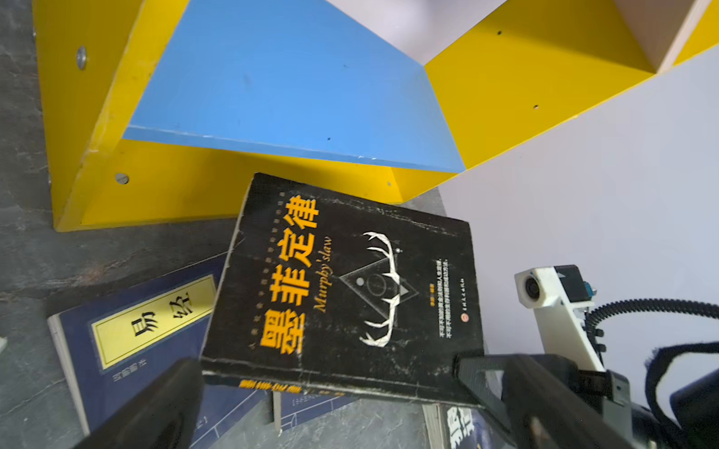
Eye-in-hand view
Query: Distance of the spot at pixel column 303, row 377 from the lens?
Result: The spot at pixel column 303, row 377 sits 20.4 cm from the camera.
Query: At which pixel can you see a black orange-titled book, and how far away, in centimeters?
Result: column 343, row 292, 23.7 cm
